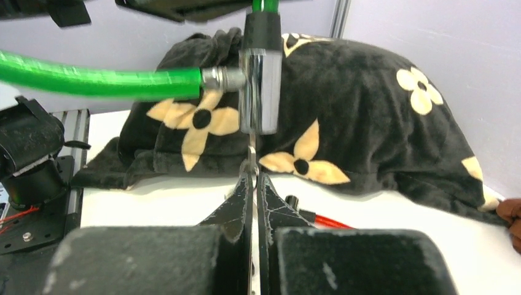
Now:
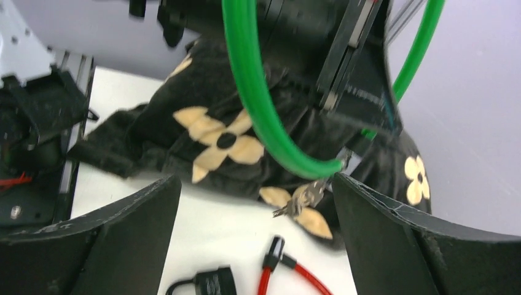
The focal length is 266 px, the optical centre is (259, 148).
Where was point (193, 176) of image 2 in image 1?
[185, 165]
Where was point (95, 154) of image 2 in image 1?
[95, 177]
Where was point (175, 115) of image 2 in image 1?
[148, 113]
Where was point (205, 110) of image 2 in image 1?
[172, 99]
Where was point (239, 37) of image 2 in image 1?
moved
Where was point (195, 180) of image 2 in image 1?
[188, 168]
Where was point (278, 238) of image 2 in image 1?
[290, 197]
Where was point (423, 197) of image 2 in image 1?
[435, 104]
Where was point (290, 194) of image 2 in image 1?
[291, 153]
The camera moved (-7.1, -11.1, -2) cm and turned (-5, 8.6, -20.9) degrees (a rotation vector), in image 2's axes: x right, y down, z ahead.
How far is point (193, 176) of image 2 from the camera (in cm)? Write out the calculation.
In image 1: (185, 165)
Lens distortion: small
Without the rotation = (185, 165) rotated by (5, -8.6, 20.9) degrees = (143, 106)
Parallax in y = 106 - 176 = -70 px
Pixels from centre = 106 - 148 = -42 px
Depth = (focal length · move down - pixels from centre · move ahead) / parallax = (266 · (-11.1) - (-42) · (-2)) / (-70) = (-2952.6 - 84) / (-70) = -3036.6 / (-70) = 43.4 cm
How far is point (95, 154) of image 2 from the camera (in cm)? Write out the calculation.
In image 1: (95, 177)
Lens distortion: small
Without the rotation = (95, 177) rotated by (5, -8.6, 20.9) degrees = (39, 81)
Parallax in y = 81 - 154 = -73 px
Pixels from centre = 81 - 148 = -67 px
Depth = (focal length · move down - pixels from centre · move ahead) / parallax = (266 · (-11.1) - (-67) · (-2)) / (-73) = (-2952.6 - 134) / (-73) = -3086.6 / (-73) = 42.3 cm
